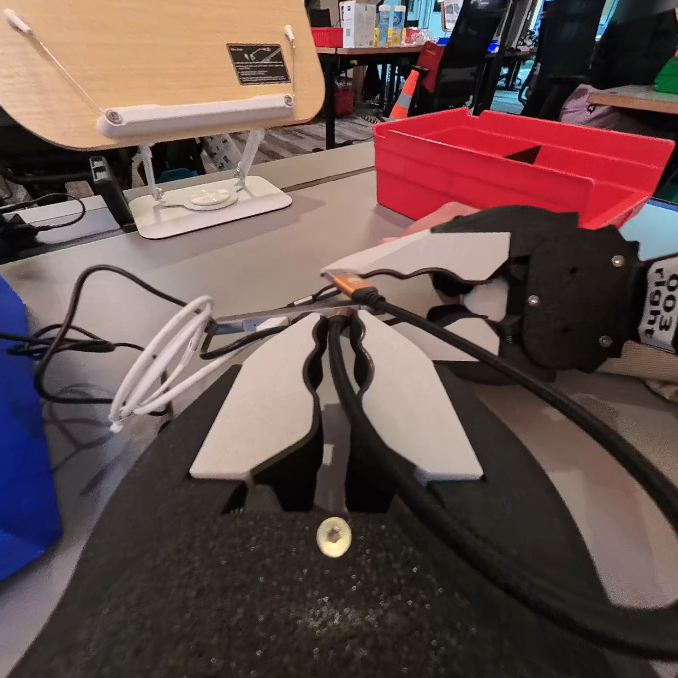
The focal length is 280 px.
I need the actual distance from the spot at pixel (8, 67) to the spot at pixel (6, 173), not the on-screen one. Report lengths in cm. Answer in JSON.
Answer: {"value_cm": 151.6}
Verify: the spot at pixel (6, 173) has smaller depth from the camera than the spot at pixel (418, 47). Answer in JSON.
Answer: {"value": true}
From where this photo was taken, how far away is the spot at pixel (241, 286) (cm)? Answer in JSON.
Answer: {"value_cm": 31.1}
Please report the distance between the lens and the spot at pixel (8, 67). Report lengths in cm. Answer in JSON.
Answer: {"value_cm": 24.3}
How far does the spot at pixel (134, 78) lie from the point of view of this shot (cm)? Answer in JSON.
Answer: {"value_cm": 28.6}
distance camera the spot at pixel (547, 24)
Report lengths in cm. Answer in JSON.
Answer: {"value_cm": 156.8}
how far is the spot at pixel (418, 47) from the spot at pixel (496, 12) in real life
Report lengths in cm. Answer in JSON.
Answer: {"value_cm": 55.1}
